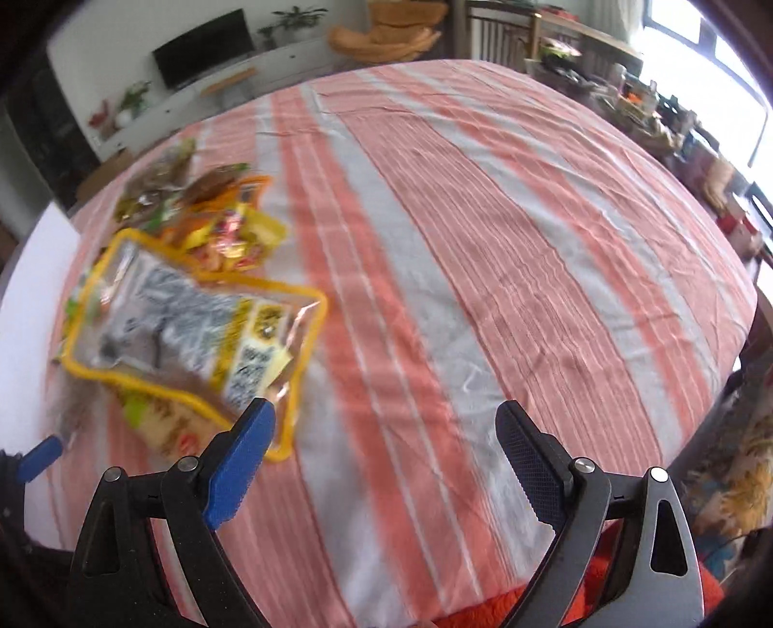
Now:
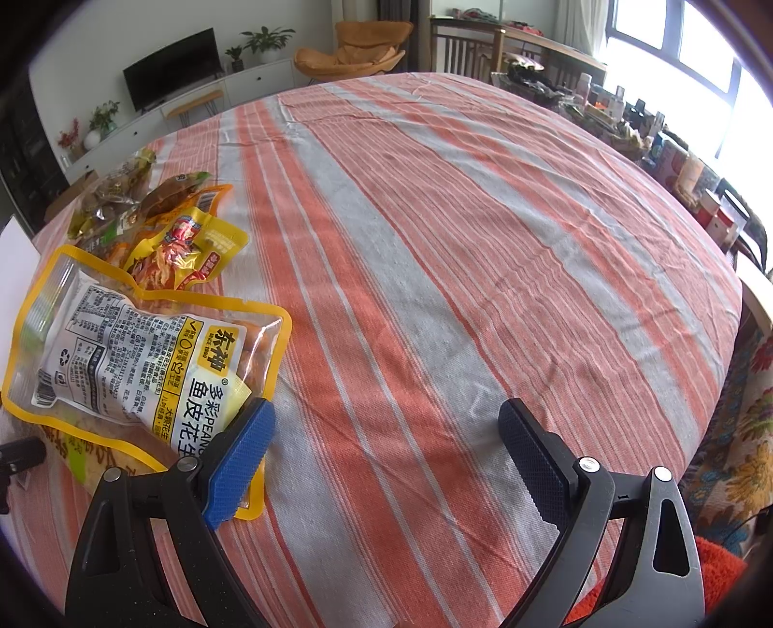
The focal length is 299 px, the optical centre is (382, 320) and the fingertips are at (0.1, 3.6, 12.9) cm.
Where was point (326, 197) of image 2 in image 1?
[357, 192]
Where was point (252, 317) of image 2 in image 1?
[294, 298]
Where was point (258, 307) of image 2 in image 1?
[300, 290]
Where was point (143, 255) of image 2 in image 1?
[195, 245]
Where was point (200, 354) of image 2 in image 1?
[252, 326]
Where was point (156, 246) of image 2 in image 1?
[206, 237]
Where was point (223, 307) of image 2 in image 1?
[269, 289]
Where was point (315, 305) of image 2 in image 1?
[344, 290]
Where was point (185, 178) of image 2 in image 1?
[227, 170]
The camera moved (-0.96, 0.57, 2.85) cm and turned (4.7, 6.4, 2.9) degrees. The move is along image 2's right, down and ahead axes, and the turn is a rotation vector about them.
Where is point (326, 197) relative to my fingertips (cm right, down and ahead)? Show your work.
Match in image 1: (357, 192)
Lens distortion: small
With the camera's turn undone = (357, 192) rotated by (-4.7, -6.4, -2.9) degrees = (318, 220)
Shift in y = 220 − 197 = 23 px
Pixels from centre = 220 − 320 = -100 px
Depth = (focal length × move down − pixels from centre × move ahead) ÷ shift = (299 × 0.57 − (-100) × 2.85) ÷ 23 = (170.43 − (-285)) ÷ 23 = 455.43 ÷ 23 = 19.8 cm
Right of the camera ≈ -4.0 cm
Down from the camera ≈ -8.7 cm
Offset = (right, down, depth) − fingertips = (-4.0, -8.7, 19.8) − (0.1, 3.6, 12.9) = (-4.1, -12.3, 6.9) cm
Would closing now pinch that exact spot? no
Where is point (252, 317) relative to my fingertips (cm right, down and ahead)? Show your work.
Match in image 1: (294, 298)
Lens distortion: too large to triangulate
Depth ≈ 13.5 cm
Right of the camera ≈ -6.3 cm
Down from the camera ≈ -0.1 cm
Offset = (right, down, depth) − fingertips = (-6.3, -0.1, 13.5) − (0.1, 3.6, 12.9) = (-6.4, -3.7, 0.6) cm
Would closing now pinch that exact spot? no
